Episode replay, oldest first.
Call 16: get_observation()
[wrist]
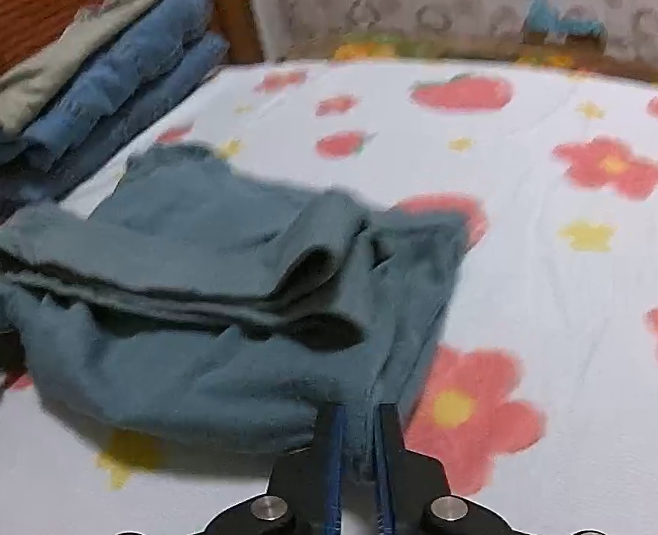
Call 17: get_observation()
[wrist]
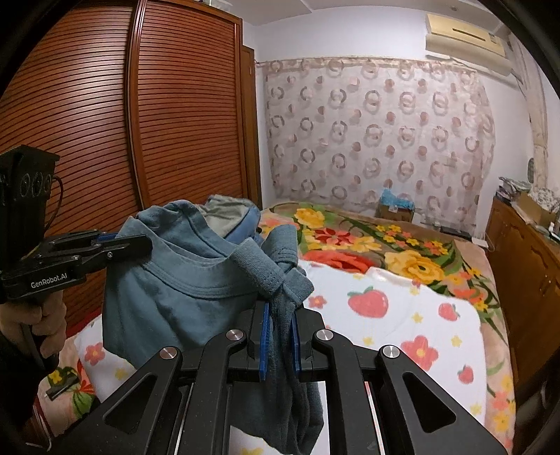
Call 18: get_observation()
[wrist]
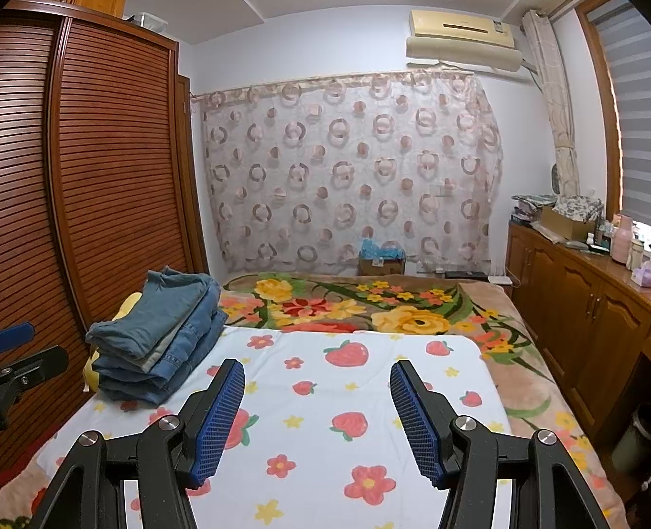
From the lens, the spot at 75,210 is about 793 millimeters away.
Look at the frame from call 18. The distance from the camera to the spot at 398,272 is 2205 millimeters.
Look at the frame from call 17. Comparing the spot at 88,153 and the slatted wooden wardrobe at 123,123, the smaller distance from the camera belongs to the spot at 88,153.
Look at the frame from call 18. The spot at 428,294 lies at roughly 1545 millimeters from the camera.
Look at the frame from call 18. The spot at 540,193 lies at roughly 2036 millimeters from the camera.
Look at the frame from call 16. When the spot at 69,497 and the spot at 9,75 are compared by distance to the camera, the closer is the spot at 69,497.
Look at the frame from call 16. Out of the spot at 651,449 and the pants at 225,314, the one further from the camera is the pants at 225,314.
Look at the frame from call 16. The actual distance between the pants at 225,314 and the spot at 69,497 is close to 96 millimeters.
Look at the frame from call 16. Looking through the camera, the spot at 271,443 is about 149 millimeters away.
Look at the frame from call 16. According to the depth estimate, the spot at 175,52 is 424 millimeters from the camera.
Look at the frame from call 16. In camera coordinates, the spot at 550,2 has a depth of 1747 millimeters.
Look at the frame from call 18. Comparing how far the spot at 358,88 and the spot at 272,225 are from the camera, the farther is the spot at 272,225.
